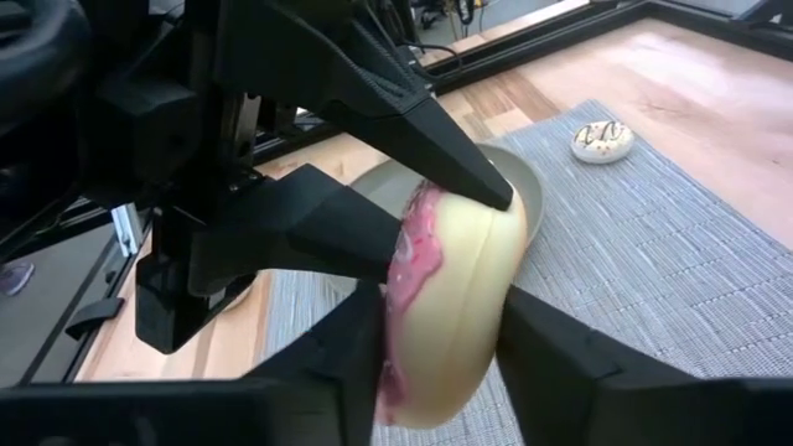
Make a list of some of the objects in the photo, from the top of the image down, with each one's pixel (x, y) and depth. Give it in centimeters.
1. white frosted donut: [608, 140]; 34.3 cm
2. gray woven placemat: [633, 248]; 27.9 cm

